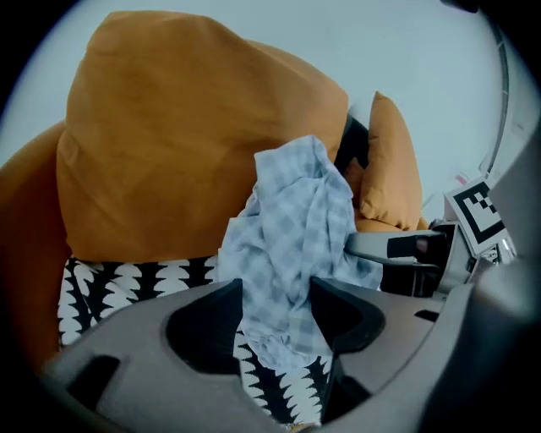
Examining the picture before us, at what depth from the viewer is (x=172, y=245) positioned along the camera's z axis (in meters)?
0.123

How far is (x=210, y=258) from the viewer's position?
0.537 feet

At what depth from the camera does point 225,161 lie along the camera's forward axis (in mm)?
126

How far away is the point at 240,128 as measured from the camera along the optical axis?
120mm

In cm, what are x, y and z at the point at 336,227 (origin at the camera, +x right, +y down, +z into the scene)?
(5.2, 0.9, 9.9)

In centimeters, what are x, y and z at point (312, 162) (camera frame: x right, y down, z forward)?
(3.7, -5.0, 11.1)

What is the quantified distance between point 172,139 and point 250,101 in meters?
0.089

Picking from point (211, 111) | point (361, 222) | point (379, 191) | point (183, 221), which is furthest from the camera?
point (361, 222)

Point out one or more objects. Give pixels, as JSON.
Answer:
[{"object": "black-and-white patterned seat cushion", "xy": [128, 287]}]

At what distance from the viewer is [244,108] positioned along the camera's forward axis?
111 mm

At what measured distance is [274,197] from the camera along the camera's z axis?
0.335 feet

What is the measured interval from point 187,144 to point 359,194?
1.061ft

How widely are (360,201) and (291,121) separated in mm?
189

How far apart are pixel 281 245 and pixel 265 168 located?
0.209ft

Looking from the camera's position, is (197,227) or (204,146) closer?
(204,146)

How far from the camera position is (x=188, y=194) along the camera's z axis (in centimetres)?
11.7

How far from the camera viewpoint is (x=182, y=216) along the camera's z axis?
12.0 cm

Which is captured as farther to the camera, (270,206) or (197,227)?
(197,227)
